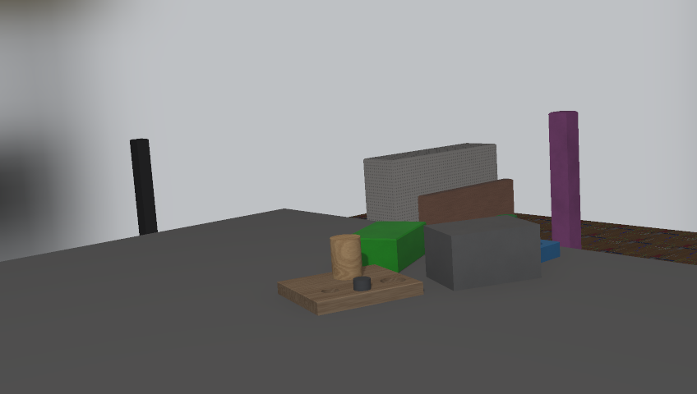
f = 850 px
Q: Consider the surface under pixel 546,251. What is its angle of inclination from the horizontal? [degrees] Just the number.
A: 90
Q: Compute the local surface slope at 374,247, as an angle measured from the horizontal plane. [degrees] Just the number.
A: 90
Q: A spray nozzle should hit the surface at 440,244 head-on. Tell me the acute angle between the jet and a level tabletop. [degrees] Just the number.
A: 0
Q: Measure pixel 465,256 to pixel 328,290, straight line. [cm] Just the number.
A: 12
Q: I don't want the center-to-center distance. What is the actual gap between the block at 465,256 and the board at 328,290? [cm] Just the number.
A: 3
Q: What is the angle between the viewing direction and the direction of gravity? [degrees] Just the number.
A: 82
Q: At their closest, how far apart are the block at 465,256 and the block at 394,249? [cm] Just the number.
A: 3
